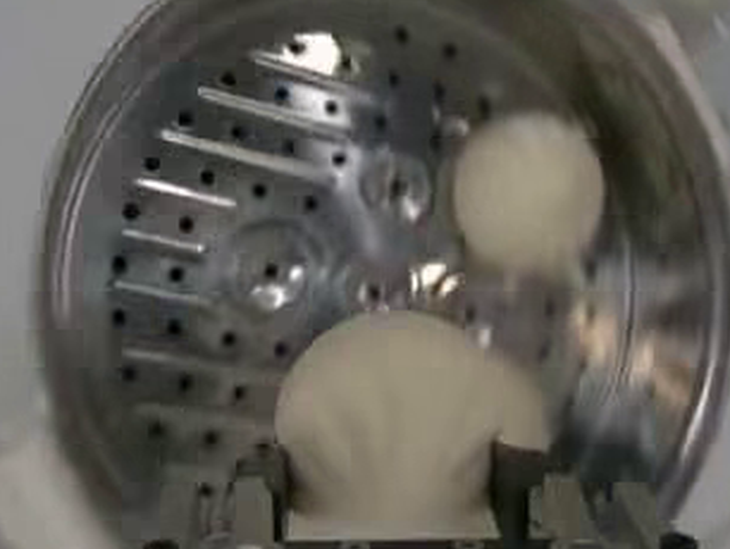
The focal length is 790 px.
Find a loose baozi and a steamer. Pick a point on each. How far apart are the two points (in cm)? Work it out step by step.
Loose baozi: at (528, 187), depth ≈ 35.7 cm
Steamer: at (230, 192), depth ≈ 35.7 cm
Gap across the image ≈ 13.5 cm
Depth gap = 35.7 - 35.7 = 0.0 cm
Straight-line distance = √(gap across the image² + depth gap²) = √(13.5² + 0.0²) = 13.5 cm
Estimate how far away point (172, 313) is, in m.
0.35
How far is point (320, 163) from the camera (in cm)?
36.9
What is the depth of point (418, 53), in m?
0.38
